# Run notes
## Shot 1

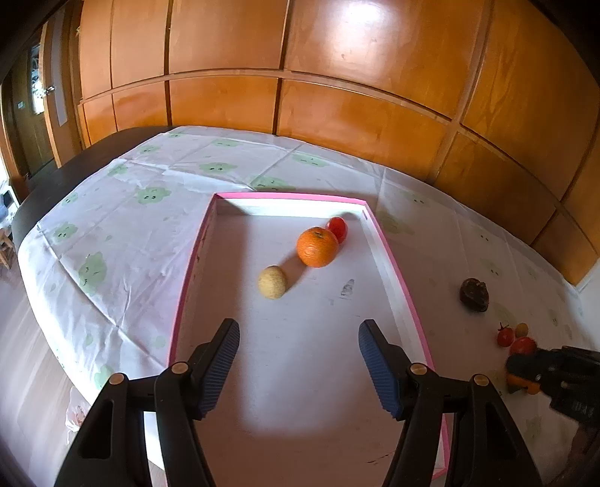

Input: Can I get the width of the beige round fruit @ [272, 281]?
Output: My estimate is 0.025 meters.
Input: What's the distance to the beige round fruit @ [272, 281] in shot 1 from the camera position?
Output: Maybe 0.185 meters.
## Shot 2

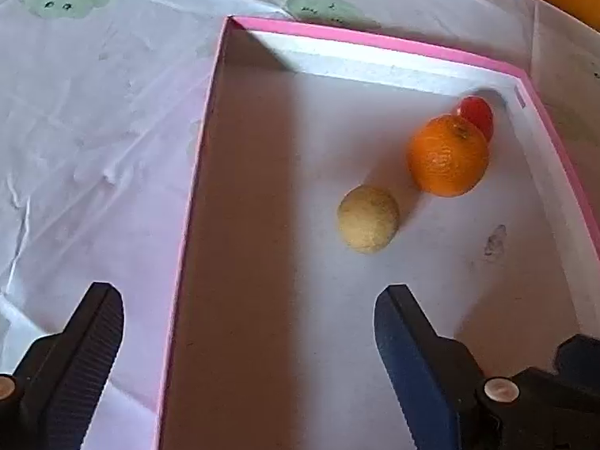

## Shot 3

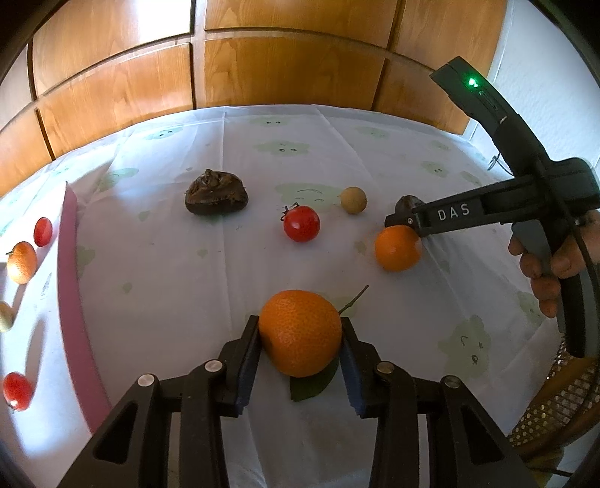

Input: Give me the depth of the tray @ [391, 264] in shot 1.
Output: About 0.212 meters from the camera.
